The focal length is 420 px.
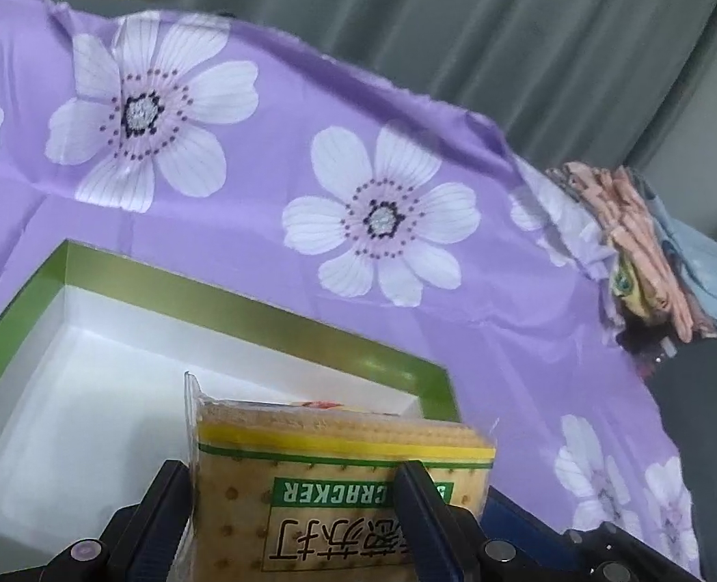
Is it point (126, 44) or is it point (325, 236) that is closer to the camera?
point (126, 44)

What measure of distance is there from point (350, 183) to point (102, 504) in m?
0.40

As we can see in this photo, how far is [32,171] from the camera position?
336 millimetres

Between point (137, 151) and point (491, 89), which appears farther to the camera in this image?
point (491, 89)

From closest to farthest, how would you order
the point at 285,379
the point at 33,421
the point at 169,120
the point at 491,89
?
1. the point at 33,421
2. the point at 285,379
3. the point at 169,120
4. the point at 491,89

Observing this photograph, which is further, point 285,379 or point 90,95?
point 90,95

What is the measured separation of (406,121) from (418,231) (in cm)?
13.5

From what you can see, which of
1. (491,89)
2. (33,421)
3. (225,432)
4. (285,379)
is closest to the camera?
(225,432)

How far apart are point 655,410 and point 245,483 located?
0.78m

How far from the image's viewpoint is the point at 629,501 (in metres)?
0.44

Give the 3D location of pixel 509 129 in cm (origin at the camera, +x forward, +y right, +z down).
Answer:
(99.6, 40.0, -42.8)

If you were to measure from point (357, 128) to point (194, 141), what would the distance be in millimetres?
178

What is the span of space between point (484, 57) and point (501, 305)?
70.4 cm

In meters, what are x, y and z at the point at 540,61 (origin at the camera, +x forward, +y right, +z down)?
(0.891, 0.478, -0.596)

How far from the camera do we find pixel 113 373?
0.742 ft

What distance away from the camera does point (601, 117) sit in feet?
3.40

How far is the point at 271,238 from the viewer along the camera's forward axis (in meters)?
0.45

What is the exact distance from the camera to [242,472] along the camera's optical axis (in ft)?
0.32

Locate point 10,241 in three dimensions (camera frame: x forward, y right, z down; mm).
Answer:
(252, -274, -54)

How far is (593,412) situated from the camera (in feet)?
1.79

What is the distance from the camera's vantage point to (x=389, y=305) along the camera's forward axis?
1.432 feet

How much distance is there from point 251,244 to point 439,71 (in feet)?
2.33

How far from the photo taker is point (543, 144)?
1075 mm
